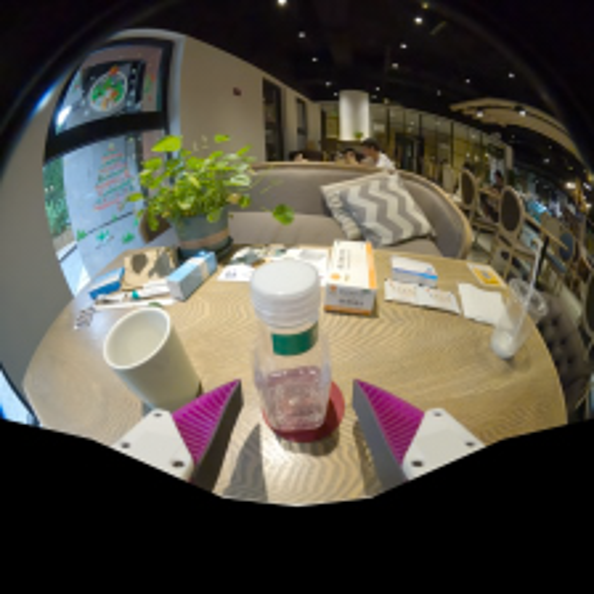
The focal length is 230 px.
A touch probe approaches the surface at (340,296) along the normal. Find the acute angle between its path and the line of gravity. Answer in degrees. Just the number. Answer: 88
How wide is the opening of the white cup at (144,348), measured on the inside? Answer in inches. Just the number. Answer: 3.1
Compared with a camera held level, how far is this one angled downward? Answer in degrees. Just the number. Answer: 38
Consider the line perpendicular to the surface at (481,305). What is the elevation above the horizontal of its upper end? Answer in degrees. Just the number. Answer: 90
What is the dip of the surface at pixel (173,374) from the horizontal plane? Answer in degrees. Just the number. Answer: 89
